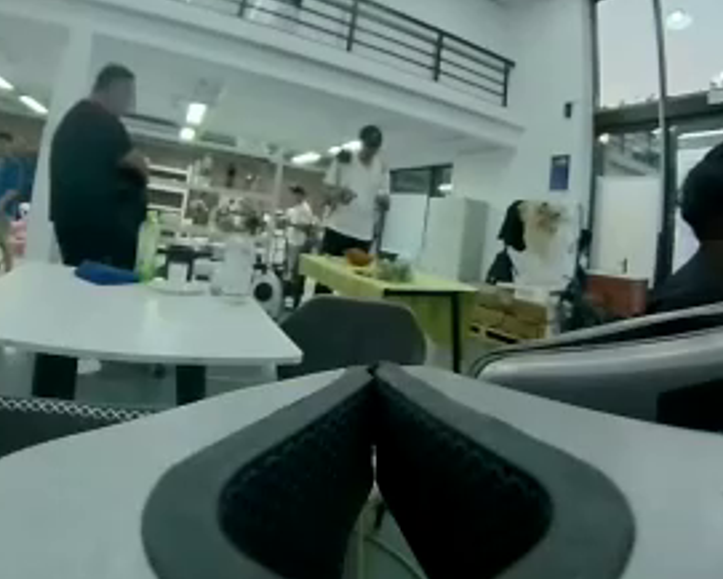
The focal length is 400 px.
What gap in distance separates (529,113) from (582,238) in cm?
194.3

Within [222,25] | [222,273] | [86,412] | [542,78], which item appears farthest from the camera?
[542,78]

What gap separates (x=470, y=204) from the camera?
5485mm

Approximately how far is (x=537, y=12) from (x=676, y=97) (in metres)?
2.419

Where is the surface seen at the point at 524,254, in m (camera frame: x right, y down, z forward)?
(2.033, -0.373, 4.908)

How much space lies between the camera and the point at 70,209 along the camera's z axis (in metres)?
1.656

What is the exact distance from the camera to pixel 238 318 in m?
1.011

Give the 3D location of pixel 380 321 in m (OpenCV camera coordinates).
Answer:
(0.051, 0.088, 1.133)

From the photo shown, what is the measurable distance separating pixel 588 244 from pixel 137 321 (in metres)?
4.603

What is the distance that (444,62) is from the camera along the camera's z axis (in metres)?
4.526

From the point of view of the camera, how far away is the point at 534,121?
478.5 centimetres

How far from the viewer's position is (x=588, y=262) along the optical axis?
444.8cm

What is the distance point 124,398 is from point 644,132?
5.274m

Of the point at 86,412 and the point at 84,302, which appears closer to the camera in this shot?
the point at 86,412

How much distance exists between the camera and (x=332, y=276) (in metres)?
2.335

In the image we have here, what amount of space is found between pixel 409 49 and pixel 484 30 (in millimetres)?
1476

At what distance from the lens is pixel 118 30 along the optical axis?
2.704m

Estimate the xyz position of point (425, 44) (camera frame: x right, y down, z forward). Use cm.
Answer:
(83.1, -304.2, 439.8)

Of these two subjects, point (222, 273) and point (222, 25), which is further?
point (222, 25)

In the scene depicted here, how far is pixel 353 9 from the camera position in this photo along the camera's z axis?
374.9cm

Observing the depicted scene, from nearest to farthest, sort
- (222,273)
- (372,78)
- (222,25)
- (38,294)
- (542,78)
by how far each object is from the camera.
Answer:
(38,294)
(222,273)
(222,25)
(372,78)
(542,78)

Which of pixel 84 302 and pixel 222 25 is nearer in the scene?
pixel 84 302

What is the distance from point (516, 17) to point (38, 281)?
638.1 cm
